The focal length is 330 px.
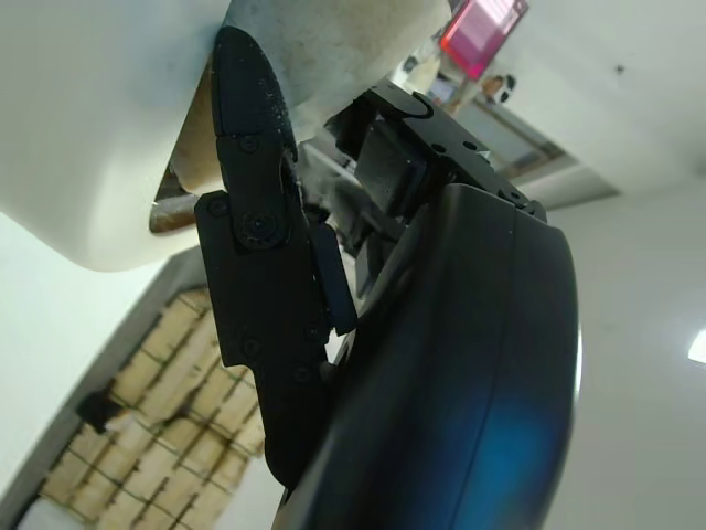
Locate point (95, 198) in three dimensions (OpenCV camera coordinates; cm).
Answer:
(-6.1, -1.5, 8.2)

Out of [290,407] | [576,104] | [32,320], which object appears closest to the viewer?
[290,407]

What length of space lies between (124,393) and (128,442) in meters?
0.429

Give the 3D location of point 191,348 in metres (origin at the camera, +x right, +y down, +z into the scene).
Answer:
(-1.390, 0.828, 3.078)

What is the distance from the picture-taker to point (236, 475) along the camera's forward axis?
3.116 meters

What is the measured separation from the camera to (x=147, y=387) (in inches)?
115.91

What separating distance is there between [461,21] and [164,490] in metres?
3.981

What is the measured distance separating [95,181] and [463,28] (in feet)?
5.209

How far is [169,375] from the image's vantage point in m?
3.007

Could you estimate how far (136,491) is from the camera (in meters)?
2.868

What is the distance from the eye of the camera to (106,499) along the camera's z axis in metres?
2.792

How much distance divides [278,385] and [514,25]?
1.748 metres

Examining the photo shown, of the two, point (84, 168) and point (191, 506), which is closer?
point (84, 168)

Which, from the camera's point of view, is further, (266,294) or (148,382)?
(148,382)

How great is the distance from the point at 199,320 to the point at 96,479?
5.102 ft

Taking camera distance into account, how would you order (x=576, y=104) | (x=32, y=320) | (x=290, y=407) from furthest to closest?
(x=576, y=104), (x=32, y=320), (x=290, y=407)

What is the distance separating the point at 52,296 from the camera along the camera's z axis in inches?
13.96

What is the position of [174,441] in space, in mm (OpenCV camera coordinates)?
(-1516, 1659, 3009)

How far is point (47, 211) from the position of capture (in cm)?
8.5

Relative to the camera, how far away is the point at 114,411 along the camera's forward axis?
284.8 centimetres

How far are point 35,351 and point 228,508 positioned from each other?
349.8cm

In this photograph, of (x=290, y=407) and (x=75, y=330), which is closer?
(x=290, y=407)

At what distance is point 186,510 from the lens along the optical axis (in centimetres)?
296.1
